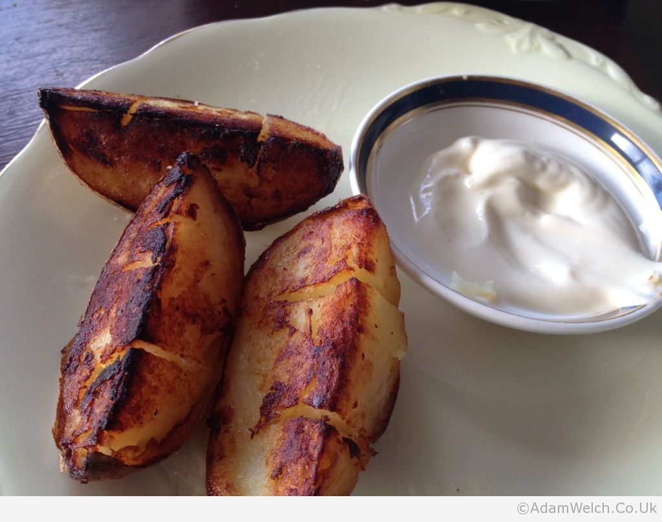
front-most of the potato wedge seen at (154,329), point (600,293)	The potato wedge seen at (154,329)
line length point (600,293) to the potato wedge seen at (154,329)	13.3 cm
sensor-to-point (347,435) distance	21.2 cm
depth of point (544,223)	28.6 cm
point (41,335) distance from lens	25.4 cm
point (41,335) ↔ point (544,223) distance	15.4 cm
